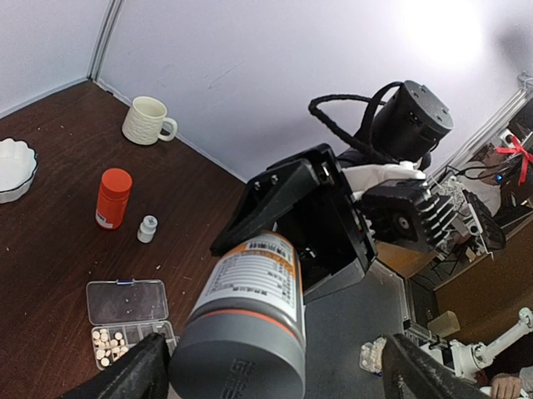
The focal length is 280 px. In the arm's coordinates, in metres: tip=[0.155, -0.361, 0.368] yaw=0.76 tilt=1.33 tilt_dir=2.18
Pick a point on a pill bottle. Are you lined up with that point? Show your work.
Pill bottle: pixel (115, 184)
Going straight down, the gripper lands at: (277, 352)
Gap right in the picture ≈ -0.151 m
Gap up in the picture ≈ 0.281 m
Picture right, in the arm's axes = (cos(yaw), sin(yaw)) = (cos(0.76), sin(0.76)) = (0.725, 0.689)
Picture up, in the arm's axes = (-sin(yaw), cos(yaw)) = (-0.689, 0.725)
Move = gap right · picture right + gap up · picture up = -0.151 · (0.725, 0.689) + 0.281 · (-0.689, 0.725) = (-0.303, 0.100) m
Target = tip + move = (0.155, -0.361) + (-0.303, 0.100) = (-0.148, -0.261) m
Length of the move = √((-0.303)² + 0.100²) = 0.319 m
Lined up (within 0.02 m)? 0.319 ≥ 0.02, so no
